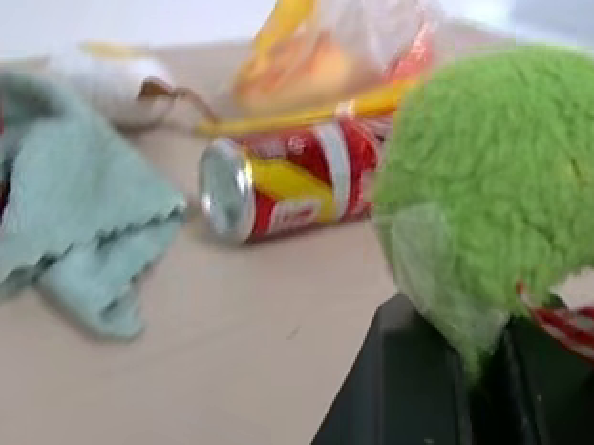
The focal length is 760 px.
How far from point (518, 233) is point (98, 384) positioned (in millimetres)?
247

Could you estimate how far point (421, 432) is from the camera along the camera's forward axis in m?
0.064

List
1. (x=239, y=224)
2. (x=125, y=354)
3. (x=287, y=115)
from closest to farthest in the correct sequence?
(x=125, y=354) < (x=239, y=224) < (x=287, y=115)

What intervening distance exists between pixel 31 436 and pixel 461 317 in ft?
0.758

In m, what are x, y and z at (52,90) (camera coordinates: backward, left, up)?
(-0.369, 0.112, 0.061)

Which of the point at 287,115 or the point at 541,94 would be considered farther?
the point at 287,115

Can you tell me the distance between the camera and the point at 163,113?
491 mm

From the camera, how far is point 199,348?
31.8cm

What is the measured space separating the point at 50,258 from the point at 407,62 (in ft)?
0.676

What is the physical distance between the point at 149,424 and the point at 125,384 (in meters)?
0.025

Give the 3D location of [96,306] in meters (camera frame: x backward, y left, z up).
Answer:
(-0.318, 0.081, -0.035)

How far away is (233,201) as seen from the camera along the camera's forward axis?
0.375m

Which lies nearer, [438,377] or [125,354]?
[438,377]

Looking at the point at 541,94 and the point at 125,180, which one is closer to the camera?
the point at 541,94

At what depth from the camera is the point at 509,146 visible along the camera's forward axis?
3.07 inches

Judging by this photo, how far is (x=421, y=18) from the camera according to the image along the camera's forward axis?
16.05 inches

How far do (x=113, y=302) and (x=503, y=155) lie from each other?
27.6cm

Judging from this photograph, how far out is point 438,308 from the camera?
0.254 feet

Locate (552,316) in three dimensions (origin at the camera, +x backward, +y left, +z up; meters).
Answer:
(-0.076, -0.027, -0.010)

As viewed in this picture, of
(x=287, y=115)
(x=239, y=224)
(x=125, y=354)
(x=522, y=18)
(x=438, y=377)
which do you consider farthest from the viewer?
(x=522, y=18)

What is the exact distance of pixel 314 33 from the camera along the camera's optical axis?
446 millimetres

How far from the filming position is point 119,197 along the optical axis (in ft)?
1.219
